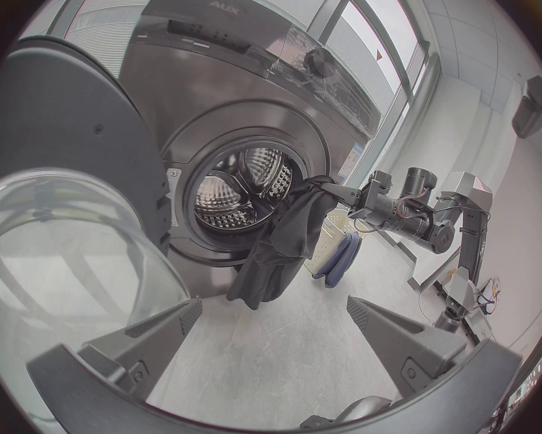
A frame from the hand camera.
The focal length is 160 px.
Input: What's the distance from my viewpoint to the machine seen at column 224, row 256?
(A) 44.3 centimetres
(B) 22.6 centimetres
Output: A
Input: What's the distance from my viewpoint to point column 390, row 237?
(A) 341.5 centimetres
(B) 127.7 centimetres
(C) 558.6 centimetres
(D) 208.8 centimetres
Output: D
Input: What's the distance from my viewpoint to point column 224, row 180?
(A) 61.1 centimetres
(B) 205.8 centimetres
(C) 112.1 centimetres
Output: A
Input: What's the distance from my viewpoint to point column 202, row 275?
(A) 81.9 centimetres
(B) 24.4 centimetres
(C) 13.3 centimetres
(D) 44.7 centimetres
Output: D
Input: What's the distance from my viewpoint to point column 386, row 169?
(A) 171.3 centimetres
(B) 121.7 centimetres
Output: A
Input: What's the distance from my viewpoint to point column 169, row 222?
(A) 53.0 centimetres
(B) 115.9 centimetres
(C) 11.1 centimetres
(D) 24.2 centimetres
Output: D
